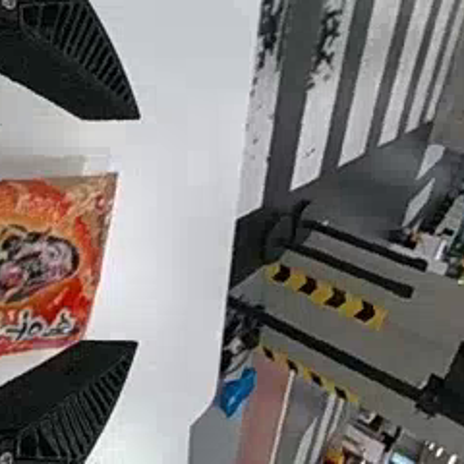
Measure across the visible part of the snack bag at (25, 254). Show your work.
Physical size ≈ 13.4 cm
Opposite edges: (25, 180), (25, 348)
Size in the image = 348 − 180 = 168 px
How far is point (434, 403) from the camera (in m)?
1.484
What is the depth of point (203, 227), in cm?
56.8
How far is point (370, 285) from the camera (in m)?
2.688
